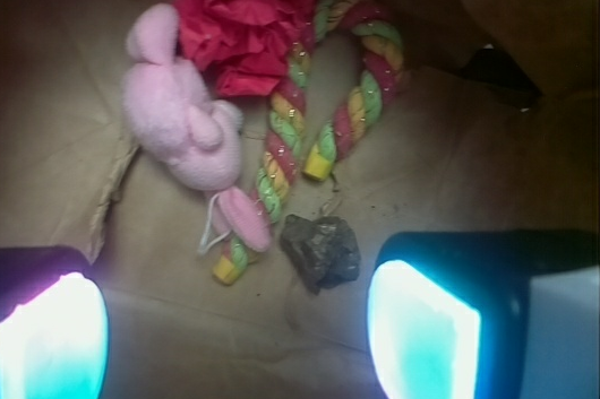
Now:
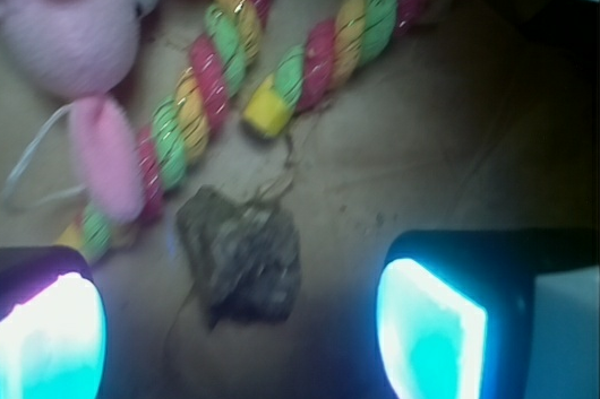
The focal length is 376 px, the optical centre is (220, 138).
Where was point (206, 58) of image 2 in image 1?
[280, 147]
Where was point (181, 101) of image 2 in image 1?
[273, 176]
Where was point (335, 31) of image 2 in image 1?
[349, 116]
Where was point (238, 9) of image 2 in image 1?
[291, 115]
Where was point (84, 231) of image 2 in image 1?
[233, 259]
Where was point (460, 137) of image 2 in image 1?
[434, 148]
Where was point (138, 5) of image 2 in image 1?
[239, 131]
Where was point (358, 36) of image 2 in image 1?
[362, 117]
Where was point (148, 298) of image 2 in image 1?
[272, 287]
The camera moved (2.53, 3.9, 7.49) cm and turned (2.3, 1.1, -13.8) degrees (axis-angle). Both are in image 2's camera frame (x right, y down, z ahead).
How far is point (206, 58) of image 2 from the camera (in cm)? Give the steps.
In image 1: (280, 147)
Lens distortion: small
Corrected for the turn = (280, 147) rotated by (-2.3, -1.1, 13.8) degrees = (267, 175)
Parallax in y = 175 - 58 = 117 px
Pixels from centre = 175 - 138 = 37 px
Depth = (focal length · move down - pixels from centre · move ahead) / parallax = (376 · 3.9 - 37 · 7.49) / 117 = (1466.4 - 277.13) / 117 = 1189.27 / 117 = 10.2 cm
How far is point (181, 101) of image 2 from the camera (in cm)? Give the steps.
In image 1: (273, 176)
Lens distortion: small
Corrected for the turn = (273, 176) rotated by (-2.3, -1.1, 13.8) degrees = (254, 202)
Parallax in y = 202 - 101 = 101 px
Pixels from centre = 202 - 138 = 64 px
Depth = (focal length · move down - pixels from centre · move ahead) / parallax = (376 · 3.9 - 64 · 7.49) / 101 = (1466.4 - 479.36) / 101 = 987.04 / 101 = 9.8 cm
